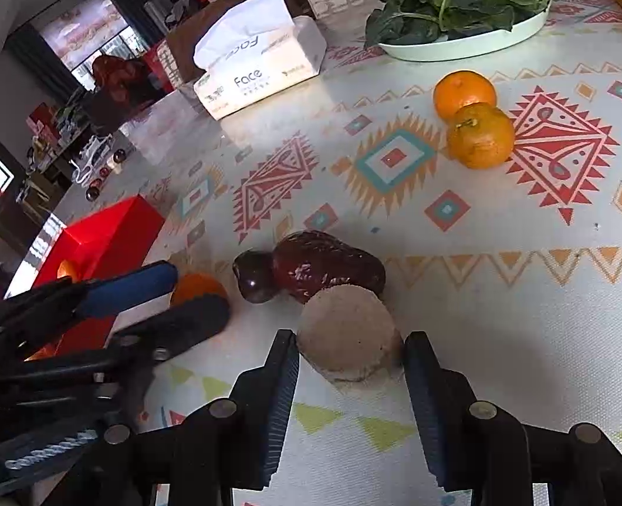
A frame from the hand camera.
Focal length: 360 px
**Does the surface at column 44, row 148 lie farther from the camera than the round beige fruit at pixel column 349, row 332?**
Yes

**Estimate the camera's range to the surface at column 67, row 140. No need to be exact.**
318 cm

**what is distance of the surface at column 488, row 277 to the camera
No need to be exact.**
13 cm

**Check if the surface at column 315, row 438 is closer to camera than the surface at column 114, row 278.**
Yes

